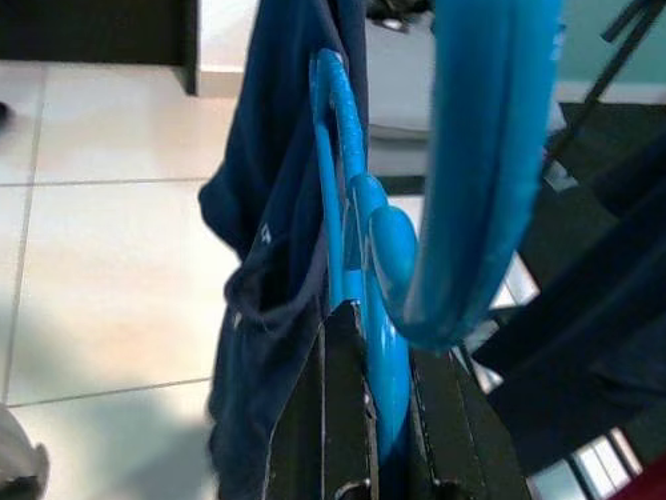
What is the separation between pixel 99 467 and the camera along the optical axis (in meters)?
0.83

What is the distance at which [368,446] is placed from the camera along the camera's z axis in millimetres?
67

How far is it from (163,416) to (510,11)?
0.93 meters

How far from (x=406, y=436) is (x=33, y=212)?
3.923 feet

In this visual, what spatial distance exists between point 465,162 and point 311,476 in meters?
0.04

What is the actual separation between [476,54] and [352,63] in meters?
0.12

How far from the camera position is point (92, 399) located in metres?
0.88

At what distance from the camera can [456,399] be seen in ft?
0.24

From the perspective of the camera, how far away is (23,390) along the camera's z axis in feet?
2.86

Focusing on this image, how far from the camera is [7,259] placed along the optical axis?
1.01 m

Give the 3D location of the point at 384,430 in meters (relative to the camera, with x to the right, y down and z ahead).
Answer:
(0.006, 0.023, 0.071)

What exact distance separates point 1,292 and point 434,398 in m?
1.08

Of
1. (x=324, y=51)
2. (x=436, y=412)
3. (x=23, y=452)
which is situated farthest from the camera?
(x=23, y=452)

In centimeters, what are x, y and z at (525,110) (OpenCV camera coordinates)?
(1.6, -1.2, 4.6)

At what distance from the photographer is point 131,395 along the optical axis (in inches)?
35.13

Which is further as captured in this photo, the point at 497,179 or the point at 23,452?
the point at 23,452

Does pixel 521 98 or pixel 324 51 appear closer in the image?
pixel 521 98

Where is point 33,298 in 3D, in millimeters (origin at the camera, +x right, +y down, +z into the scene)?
(-533, 85, 974)

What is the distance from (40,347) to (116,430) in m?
0.20

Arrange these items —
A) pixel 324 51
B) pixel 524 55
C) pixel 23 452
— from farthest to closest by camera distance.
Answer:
pixel 23 452, pixel 324 51, pixel 524 55

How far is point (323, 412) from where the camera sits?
0.07 metres

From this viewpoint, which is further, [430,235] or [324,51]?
[324,51]

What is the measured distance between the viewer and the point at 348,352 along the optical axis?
7.9 centimetres
